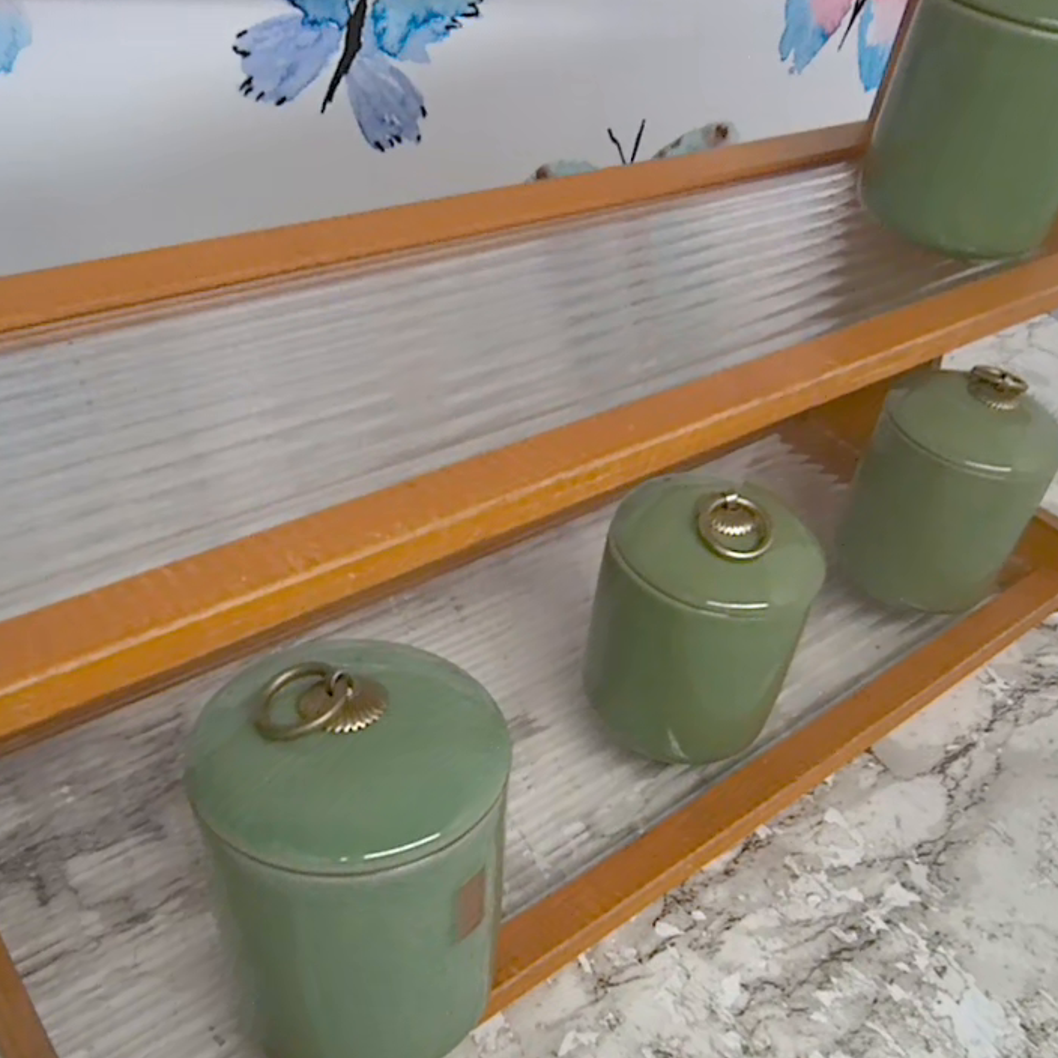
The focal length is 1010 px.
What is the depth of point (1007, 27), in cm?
33.0
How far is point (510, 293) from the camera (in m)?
0.32
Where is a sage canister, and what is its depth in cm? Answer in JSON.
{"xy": [349, 750], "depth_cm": 23.7}
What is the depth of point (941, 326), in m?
0.33
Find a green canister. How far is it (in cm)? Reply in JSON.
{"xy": [710, 580], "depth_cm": 32.6}
